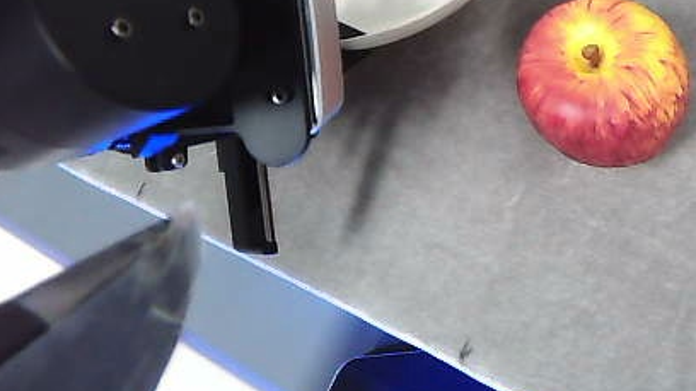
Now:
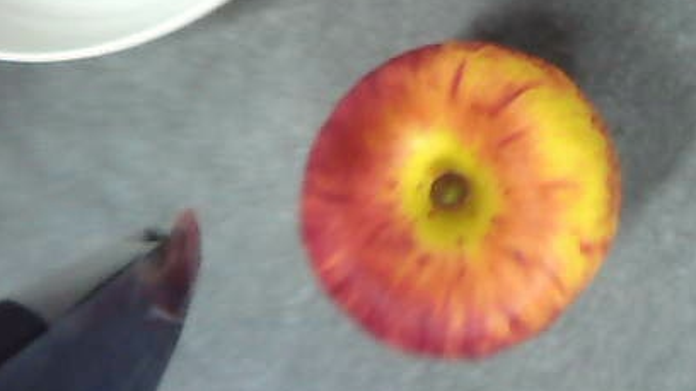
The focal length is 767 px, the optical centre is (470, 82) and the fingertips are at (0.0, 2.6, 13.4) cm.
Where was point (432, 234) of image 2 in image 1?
[584, 71]
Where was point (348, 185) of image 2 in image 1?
[540, 54]
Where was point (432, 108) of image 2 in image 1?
[579, 15]
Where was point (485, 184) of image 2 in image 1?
[609, 44]
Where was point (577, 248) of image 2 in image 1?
[657, 60]
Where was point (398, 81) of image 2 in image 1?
[561, 8]
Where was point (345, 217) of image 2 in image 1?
[540, 68]
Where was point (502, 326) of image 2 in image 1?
[625, 103]
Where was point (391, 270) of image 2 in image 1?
[566, 86]
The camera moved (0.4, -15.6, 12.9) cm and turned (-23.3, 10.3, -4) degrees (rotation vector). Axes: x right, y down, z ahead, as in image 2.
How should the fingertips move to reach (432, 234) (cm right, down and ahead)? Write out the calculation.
In image 1: (584, 71)
Lens distortion: small
Without the rotation = (584, 71) rotated by (23.3, -10.3, 4) degrees = (460, -256)
Parallax in y = -256 − 234 = -490 px
Pixels from centre = -256 − 82 = -338 px
Depth = (focal length × move down − pixels from centre × move ahead) / parallax = (767 × (-15.6) − (-338) × 12.9) / (-490) = (-11965.2 − (-4360.2)) / (-490) = -7605 / (-490) = 15.5 cm
Right of the camera = (x − centre x) × depth / focal length = (432 − 470) × 15.5 / 767 = -0.8 cm
Down from the camera = (y − centre y) × depth / focal length = (234 − 82) × 15.5 / 767 = 3.1 cm
From the fingertips = (right, down, depth) − fingertips = (-0.8, 3.1, 15.5) − (0.0, 2.6, 13.4) = (-0.8, 0.5, 2.1) cm
If I closed now, would that point be between the fingertips? no
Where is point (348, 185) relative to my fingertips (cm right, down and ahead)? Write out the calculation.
In image 1: (540, 54)
Lens distortion: small
Without the rotation = (540, 54) rotated by (23.3, -10.3, 4) degrees = (414, -282)
Parallax in y = -282 − 185 = -467 px
Pixels from centre = -282 − 82 = -364 px
Depth = (focal length × move down − pixels from centre × move ahead) / parallax = (767 × (-15.6) − (-364) × 12.9) / (-467) = (-11965.2 − (-4695.6)) / (-467) = -7269.6 / (-467) = 15.6 cm
Right of the camera = (x − centre x) × depth / focal length = (348 − 470) × 15.6 / 767 = -2.5 cm
Down from the camera = (y − centre y) × depth / focal length = (185 − 82) × 15.6 / 767 = 2.1 cm
From the fingertips = (right, down, depth) − fingertips = (-2.5, 2.1, 15.6) − (0.0, 2.6, 13.4) = (-2.5, -0.5, 2.2) cm
If I closed now, would that point be between the fingertips? no
